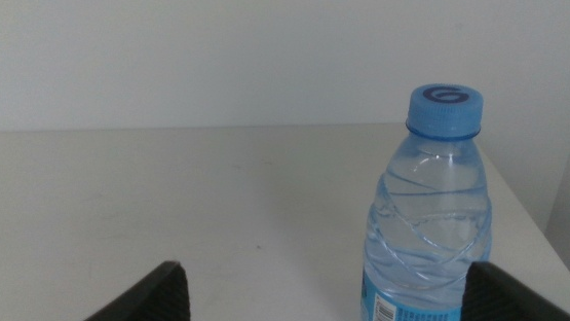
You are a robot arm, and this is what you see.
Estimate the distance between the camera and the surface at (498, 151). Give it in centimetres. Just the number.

57.4

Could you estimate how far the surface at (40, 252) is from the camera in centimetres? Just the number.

37.4

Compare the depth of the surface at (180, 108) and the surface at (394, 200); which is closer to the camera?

surface at (394, 200)

